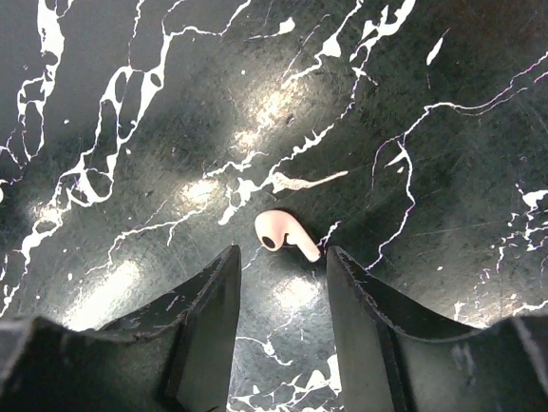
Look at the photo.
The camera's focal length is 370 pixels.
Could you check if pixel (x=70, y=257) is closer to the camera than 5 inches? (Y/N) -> N
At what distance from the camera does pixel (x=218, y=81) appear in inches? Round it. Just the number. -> 7
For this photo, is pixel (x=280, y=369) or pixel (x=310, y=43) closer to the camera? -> pixel (x=310, y=43)
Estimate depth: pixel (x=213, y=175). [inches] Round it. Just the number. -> 7
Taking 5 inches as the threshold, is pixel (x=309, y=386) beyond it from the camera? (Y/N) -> Y
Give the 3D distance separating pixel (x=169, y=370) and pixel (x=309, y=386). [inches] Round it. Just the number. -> 5
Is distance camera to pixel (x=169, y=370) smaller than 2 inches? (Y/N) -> N
